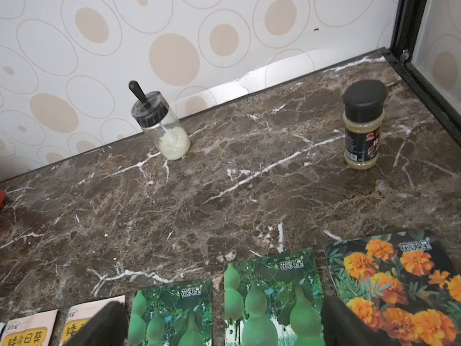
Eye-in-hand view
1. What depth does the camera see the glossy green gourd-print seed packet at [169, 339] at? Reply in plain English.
It's roughly 11 in from the lens.
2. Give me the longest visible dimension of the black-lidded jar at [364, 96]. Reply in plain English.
It measures roughly 4 in.
